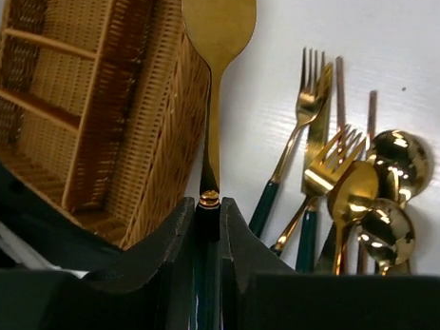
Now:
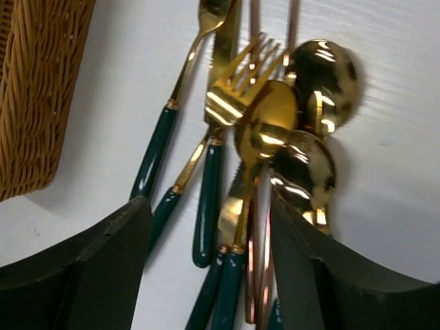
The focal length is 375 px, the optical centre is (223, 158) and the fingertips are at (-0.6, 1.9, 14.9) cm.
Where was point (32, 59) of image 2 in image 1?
[172, 145]
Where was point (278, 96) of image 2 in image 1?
[362, 173]
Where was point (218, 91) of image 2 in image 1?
[313, 170]
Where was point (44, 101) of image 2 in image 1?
[172, 176]
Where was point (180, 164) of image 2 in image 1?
[282, 226]
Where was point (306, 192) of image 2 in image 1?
[389, 246]
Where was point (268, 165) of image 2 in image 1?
[356, 226]
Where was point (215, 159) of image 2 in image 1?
[310, 222]
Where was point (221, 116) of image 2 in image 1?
[316, 188]
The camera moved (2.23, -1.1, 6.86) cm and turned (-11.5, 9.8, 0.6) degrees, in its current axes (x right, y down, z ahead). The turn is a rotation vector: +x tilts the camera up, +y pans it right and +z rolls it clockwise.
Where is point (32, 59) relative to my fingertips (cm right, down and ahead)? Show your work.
In image 1: (172, 145)
Lens distortion: small
Corrected for the turn = (172, 145) rotated by (11.5, -9.8, -0.6) degrees = (101, 67)
Shift in x = 101 - 32 = 69 px
Pixels from centre = 101 - 223 = -122 px
Depth = (focal length * move right - pixels from centre * move ahead) / shift = (375 * 2.23 - (-122) * 6.86) / 69 = (836.25 - (-836.92)) / 69 = 1673.17 / 69 = 24.2 cm
Right of the camera = (x - centre x) * depth / focal length = (32 - 223) * 24.2 / 375 = -12.3 cm
Down from the camera = (y - centre y) * depth / focal length = (59 - 158) * 24.2 / 375 = -6.4 cm
Offset = (right, down, depth) - fingertips = (-12.3, -6.4, 24.2) - (-0.6, 1.9, 14.9) = (-11.7, -8.3, 9.3) cm
Between the fingers? no
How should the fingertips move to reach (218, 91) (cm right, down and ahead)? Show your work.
In image 1: (313, 170)
Lens distortion: small
Corrected for the turn = (313, 170) rotated by (11.5, -9.8, -0.6) degrees = (248, 94)
Shift in x = 248 - 218 = 30 px
Pixels from centre = 248 - 223 = 25 px
Depth = (focal length * move right - pixels from centre * move ahead) / shift = (375 * 2.23 - 25 * 6.86) / 30 = (836.25 - 171.5) / 30 = 664.75 / 30 = 22.2 cm
Right of the camera = (x - centre x) * depth / focal length = (218 - 223) * 22.2 / 375 = -0.3 cm
Down from the camera = (y - centre y) * depth / focal length = (91 - 158) * 22.2 / 375 = -4.0 cm
Offset = (right, down, depth) - fingertips = (-0.3, -4.0, 22.2) - (-0.6, 1.9, 14.9) = (0.3, -5.9, 7.3) cm
Between the fingers? no
